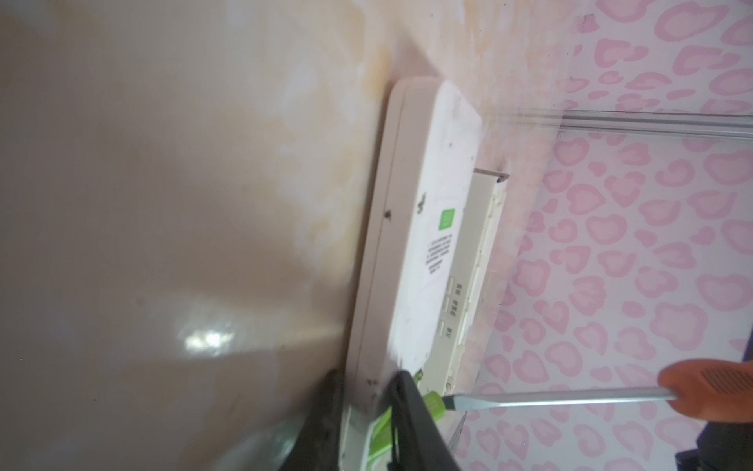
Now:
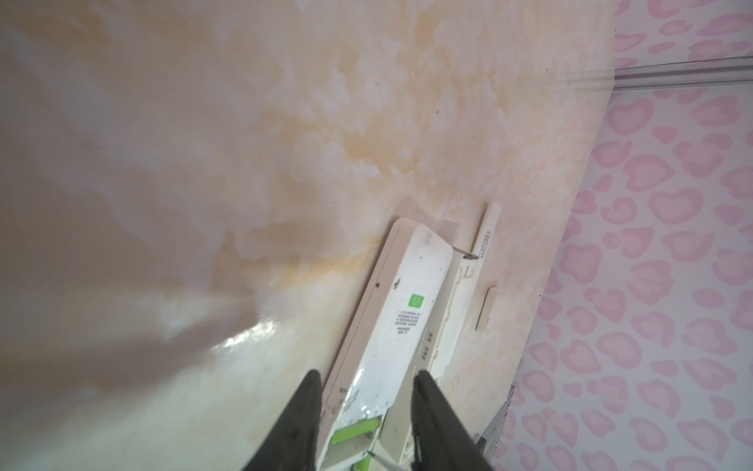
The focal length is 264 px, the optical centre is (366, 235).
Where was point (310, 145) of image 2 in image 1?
out of view
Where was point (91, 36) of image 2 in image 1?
out of view
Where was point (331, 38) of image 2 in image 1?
out of view
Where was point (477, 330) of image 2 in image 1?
hidden
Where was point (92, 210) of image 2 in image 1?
out of view
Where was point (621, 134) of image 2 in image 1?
[565, 165]
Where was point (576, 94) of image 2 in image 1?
[549, 106]
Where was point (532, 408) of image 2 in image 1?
[486, 422]
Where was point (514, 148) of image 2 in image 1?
[519, 122]
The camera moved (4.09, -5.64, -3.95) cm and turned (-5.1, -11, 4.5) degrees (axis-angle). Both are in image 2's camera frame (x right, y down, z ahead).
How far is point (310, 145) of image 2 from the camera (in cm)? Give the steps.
In image 1: out of view, so can't triangulate
Depth ≈ 9.9 cm
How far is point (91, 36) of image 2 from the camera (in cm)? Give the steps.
In image 1: out of view, so can't triangulate
Depth ≈ 5.7 cm
